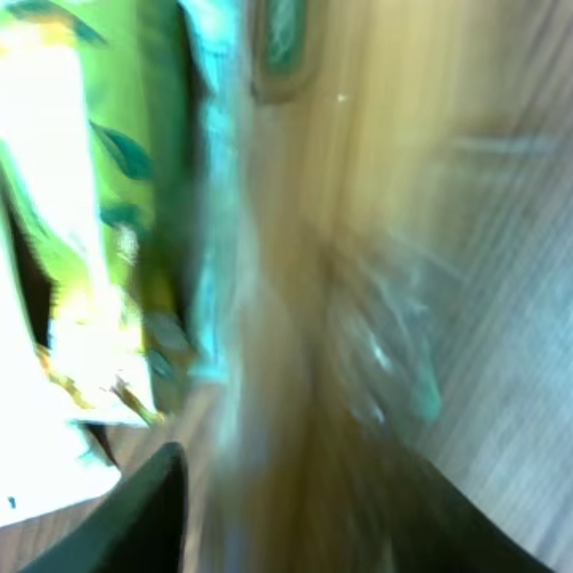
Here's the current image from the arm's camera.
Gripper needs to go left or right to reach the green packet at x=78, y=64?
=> Left, that's it.
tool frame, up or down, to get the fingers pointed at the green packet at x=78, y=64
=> Move up.
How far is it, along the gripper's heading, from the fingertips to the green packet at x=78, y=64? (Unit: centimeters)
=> Estimated 6.8 cm.
